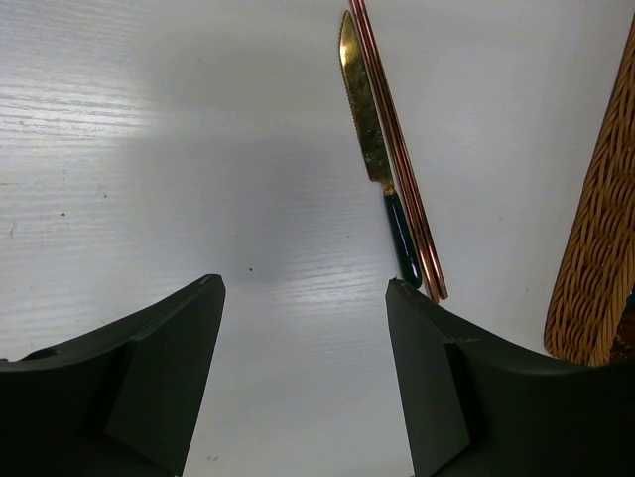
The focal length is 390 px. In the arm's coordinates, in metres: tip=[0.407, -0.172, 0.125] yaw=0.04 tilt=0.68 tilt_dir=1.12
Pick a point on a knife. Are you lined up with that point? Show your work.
Knife: at (351, 59)
Where the gripper would land if it went straight down: (246, 221)
Error right in the image ≈ 0.068 m
Error up in the image ≈ 0.097 m
Image right, in the arm's axes = (cos(yaw), sin(yaw)) = (cos(0.04), sin(0.04)) = (0.999, 0.040)
Image up, in the arm's axes = (-sin(yaw), cos(yaw)) = (-0.040, 0.999)
Move = error right × image right + error up × image up = 0.068 × (0.999, 0.040) + 0.097 × (-0.040, 0.999) = (0.064, 0.100) m
Target = tip + move = (0.407, -0.172) + (0.064, 0.100) = (0.471, -0.072) m
Distance to move = √(0.064² + 0.100²) = 0.119 m
Lined up (within 0.02 m)? 0.119 ≥ 0.02, so no
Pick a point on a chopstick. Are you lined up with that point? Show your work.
Chopstick: at (427, 250)
Where the gripper would land if it went straight down: (246, 221)
Error right in the image ≈ 0.139 m
Error up in the image ≈ -0.034 m
Image right, in the arm's axes = (cos(yaw), sin(yaw)) = (cos(0.04), sin(0.04)) = (0.999, 0.040)
Image up, in the arm's axes = (-sin(yaw), cos(yaw)) = (-0.040, 0.999)
Move = error right × image right + error up × image up = 0.139 × (0.999, 0.040) + (-0.034) × (-0.040, 0.999) = (0.140, -0.028) m
Target = tip + move = (0.407, -0.172) + (0.140, -0.028) = (0.547, -0.200) m
Distance to move = √(0.140² + (-0.028)²) = 0.143 m
Lined up (within 0.02 m)? 0.143 ≥ 0.02, so no
